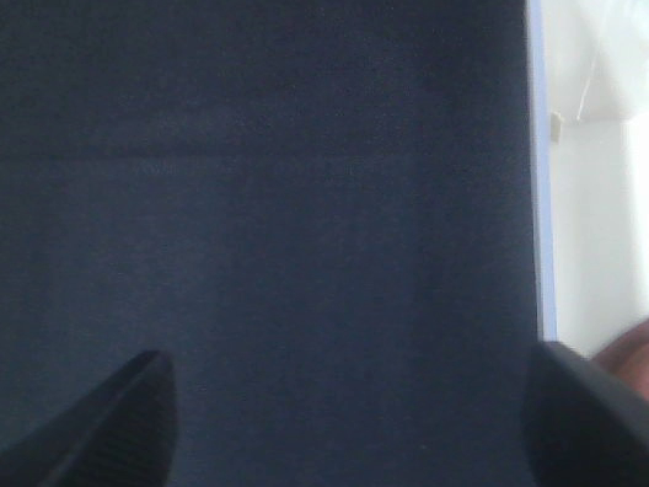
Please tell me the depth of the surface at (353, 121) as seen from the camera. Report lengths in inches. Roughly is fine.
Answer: 20 inches
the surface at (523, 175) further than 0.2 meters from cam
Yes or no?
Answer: Yes
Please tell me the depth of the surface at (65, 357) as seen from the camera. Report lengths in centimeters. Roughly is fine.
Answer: 52 centimeters
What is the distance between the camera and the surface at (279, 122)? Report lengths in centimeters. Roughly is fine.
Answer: 52 centimeters
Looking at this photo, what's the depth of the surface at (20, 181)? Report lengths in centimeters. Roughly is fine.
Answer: 58 centimeters
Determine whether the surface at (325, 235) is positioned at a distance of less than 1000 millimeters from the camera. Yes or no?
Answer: Yes
